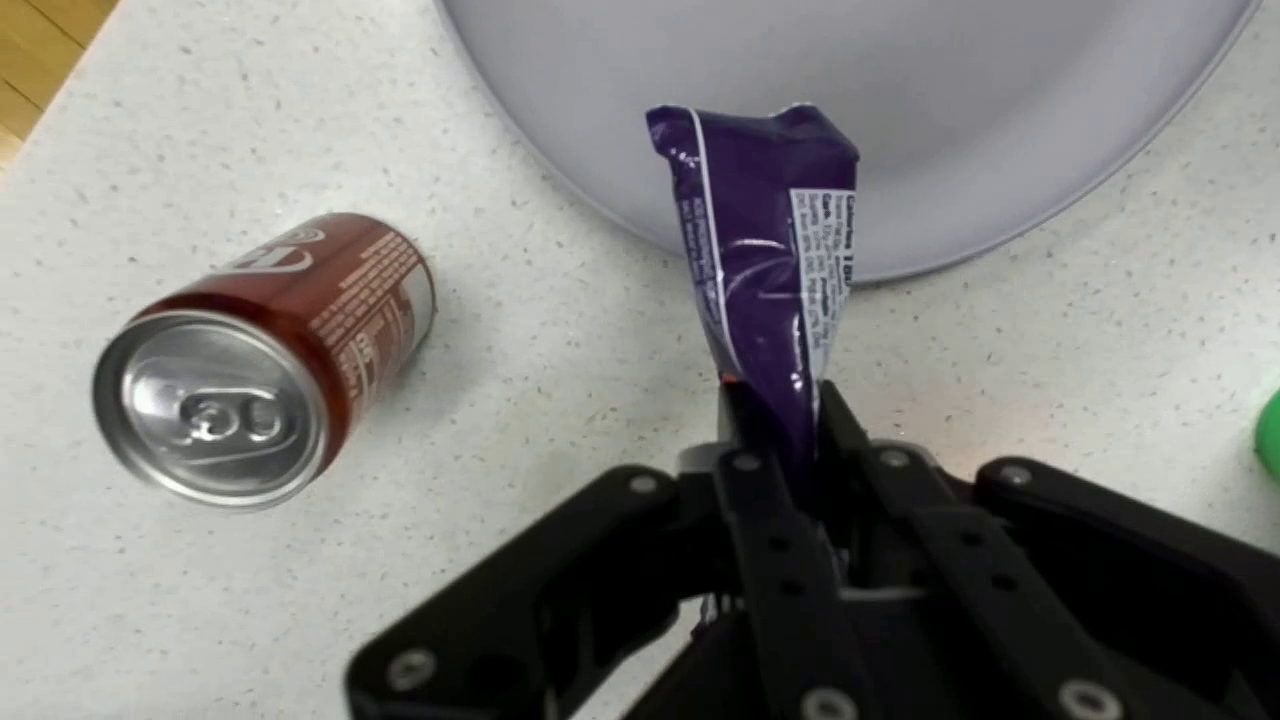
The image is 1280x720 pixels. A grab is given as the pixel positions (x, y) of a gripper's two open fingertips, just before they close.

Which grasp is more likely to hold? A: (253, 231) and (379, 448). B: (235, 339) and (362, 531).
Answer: A

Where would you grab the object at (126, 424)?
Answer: [[156, 258], [379, 460]]

